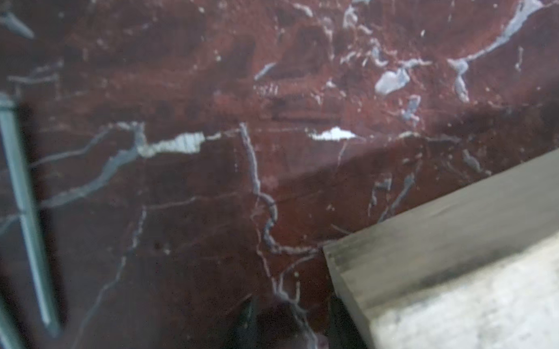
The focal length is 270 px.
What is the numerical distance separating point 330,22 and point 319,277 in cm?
8.4

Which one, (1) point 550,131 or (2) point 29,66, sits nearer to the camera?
(2) point 29,66

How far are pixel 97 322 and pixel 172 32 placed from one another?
3.61 inches

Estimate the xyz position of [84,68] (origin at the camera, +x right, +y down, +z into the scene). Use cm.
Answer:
(-5.9, -3.0, 8.4)

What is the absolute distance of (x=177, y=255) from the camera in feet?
0.315

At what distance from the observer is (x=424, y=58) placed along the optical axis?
3.69 inches

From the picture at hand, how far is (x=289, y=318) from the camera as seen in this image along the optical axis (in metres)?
0.104

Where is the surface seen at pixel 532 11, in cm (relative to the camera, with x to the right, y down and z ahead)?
(9.6, -5.8, 9.5)

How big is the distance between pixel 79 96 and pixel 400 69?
0.105 m

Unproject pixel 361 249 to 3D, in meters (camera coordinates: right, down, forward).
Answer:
(0.027, 0.023, 0.090)

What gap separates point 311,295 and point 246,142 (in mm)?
58

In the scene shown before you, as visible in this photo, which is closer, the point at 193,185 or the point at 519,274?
the point at 519,274

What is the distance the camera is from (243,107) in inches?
3.55

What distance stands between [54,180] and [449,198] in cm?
13.3

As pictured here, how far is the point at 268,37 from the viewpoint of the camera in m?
0.087

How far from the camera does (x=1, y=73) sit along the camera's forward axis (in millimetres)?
82

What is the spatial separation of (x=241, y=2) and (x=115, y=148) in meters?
0.059

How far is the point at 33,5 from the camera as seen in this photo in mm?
79

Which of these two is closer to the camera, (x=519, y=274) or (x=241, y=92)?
(x=519, y=274)

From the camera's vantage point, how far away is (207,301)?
10.0 cm

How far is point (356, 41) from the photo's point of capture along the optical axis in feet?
0.297
